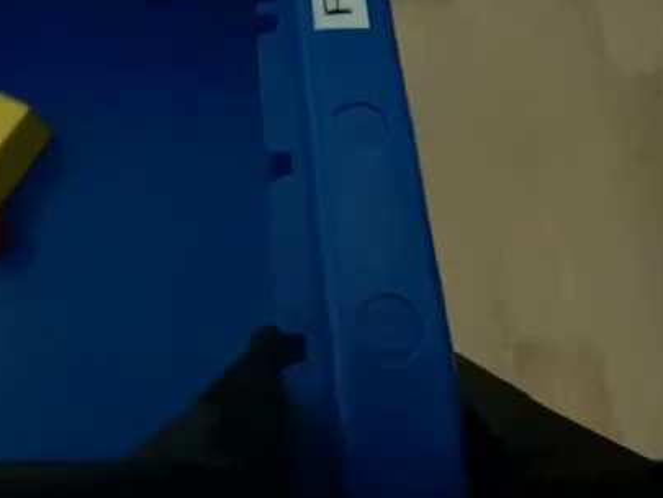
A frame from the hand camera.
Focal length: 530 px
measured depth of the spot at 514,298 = 284 mm
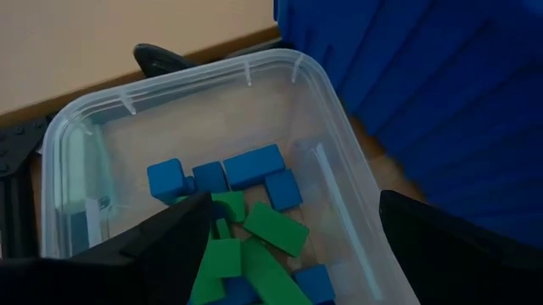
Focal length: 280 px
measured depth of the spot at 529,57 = 131 mm
